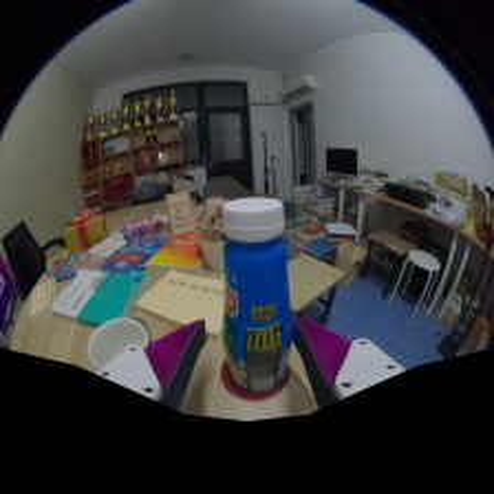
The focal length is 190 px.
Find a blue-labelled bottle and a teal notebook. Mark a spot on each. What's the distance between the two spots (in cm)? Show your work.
Blue-labelled bottle: pixel (259, 336), depth ≈ 12.6 cm
Teal notebook: pixel (117, 296), depth ≈ 32.2 cm
Difference across the image ≈ 28.1 cm
Depth difference = 32.2 - 12.6 = 19.6 cm
Straight-line distance = √(difference across the image² + depth difference²) = √(28.1² + 19.6²) = 34.3 cm
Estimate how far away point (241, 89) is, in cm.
274.1
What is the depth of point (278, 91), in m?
2.921
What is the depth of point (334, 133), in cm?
217.3
